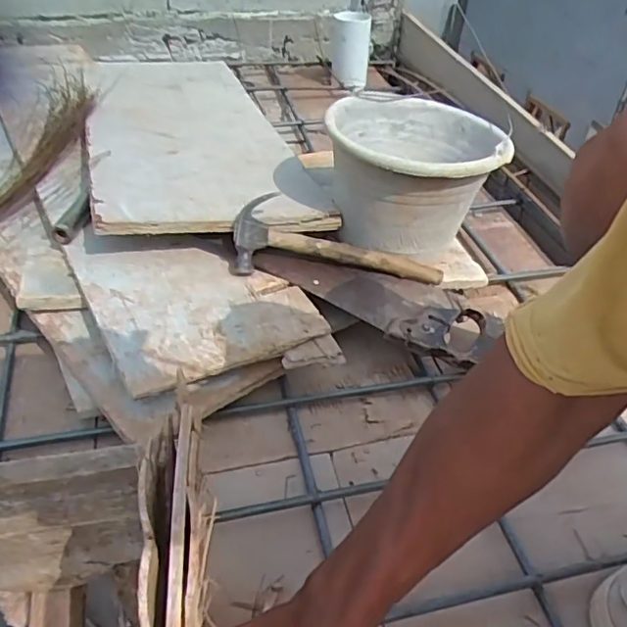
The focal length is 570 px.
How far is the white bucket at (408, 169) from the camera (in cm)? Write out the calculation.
Endpoints: (332, 154), (514, 154)
Actual size ≈ 24.3 cm
Apparent size = 514 - 332 = 182 px
Depth = focal length · actual size / apparent size = 570 · 24.3 / 182 = 76.1 cm
